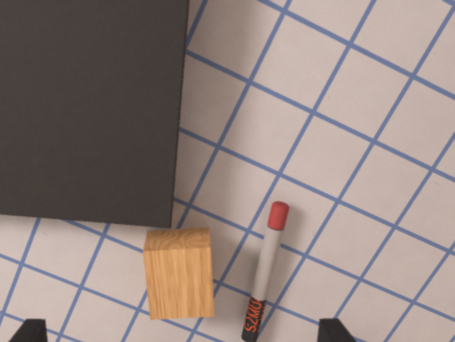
fingertip offset to pixel 280,114 (cm) = right 5, up 6, forward 9
approach-axis distance from the gripper tips to the block at pixel 179,273 (cm) = 6
the pen left-right relation to gripper = right
